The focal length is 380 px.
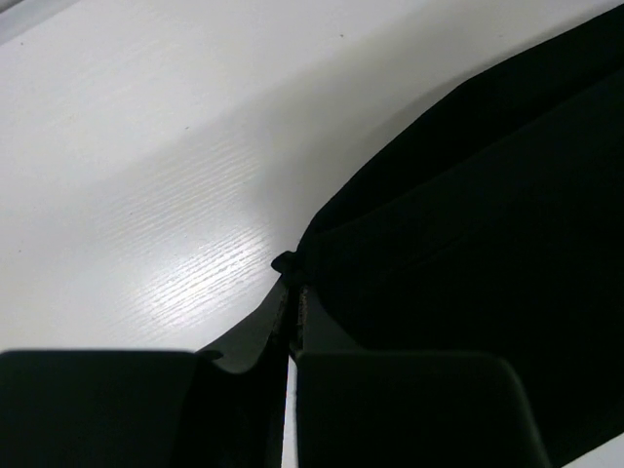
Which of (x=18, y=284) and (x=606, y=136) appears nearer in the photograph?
(x=606, y=136)

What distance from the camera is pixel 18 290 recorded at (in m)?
0.277

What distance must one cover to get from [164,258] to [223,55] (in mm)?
151

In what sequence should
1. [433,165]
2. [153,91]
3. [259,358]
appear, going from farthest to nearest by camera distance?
[153,91] > [433,165] > [259,358]

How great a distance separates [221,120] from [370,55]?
11.5 cm

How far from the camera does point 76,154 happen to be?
0.268 meters

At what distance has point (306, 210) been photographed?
27.9cm

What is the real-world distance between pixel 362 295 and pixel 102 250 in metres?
0.189

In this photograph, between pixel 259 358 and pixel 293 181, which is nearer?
pixel 259 358

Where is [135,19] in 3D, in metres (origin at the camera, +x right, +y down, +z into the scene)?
(-0.122, -0.150, 0.260)

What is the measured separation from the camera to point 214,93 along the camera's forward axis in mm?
268

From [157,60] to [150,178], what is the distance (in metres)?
0.082

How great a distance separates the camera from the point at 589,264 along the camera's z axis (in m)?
0.268

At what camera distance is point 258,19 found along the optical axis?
10.38 inches

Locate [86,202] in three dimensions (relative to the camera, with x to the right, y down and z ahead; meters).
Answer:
(-0.162, -0.025, 0.272)

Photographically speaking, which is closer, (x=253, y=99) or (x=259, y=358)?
(x=259, y=358)

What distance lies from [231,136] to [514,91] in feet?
0.641

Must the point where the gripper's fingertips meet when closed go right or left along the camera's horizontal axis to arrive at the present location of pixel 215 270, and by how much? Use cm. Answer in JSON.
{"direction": "left", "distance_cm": 6.4}

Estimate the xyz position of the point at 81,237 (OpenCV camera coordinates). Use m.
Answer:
(-0.167, 0.000, 0.275)

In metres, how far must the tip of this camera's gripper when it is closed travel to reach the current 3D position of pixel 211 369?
0.110

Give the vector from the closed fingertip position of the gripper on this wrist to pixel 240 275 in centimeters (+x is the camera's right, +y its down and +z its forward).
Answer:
(-4.7, 1.1, 13.3)

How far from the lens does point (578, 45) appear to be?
0.258 metres

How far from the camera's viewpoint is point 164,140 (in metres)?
0.270

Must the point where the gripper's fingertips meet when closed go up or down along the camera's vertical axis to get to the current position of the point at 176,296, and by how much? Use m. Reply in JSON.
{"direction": "down", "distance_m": 0.027}

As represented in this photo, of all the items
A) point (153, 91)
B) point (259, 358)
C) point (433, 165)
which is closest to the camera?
point (259, 358)

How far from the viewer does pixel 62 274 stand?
27.7 centimetres

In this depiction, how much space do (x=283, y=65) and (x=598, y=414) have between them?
344 millimetres
